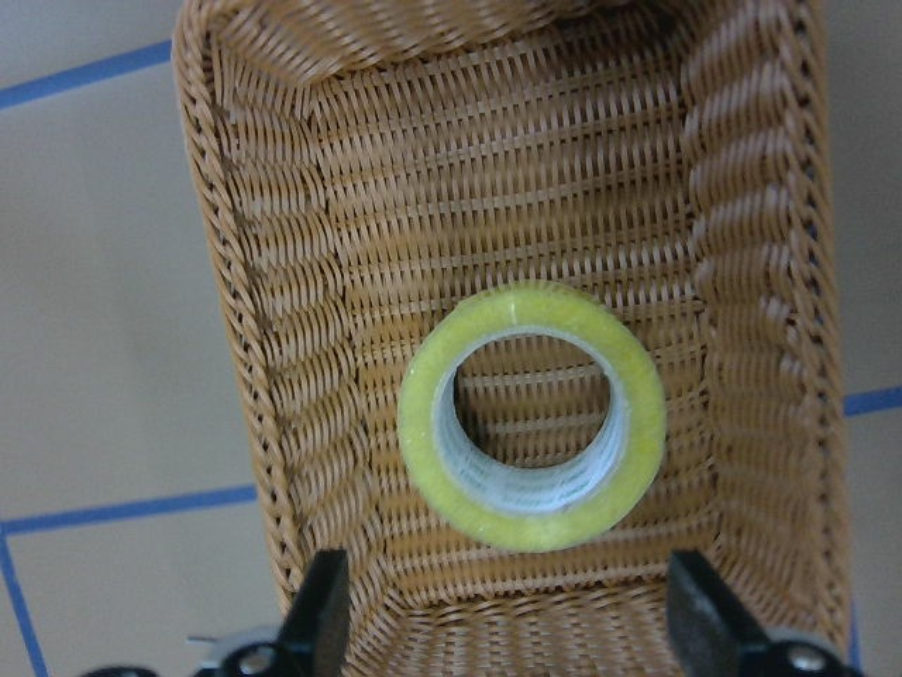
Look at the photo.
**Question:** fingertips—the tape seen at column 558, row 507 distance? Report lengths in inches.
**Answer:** It's 5.2 inches.

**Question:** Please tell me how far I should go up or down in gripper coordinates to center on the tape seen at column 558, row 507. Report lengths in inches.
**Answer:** Move the gripper 1.2 inches down.

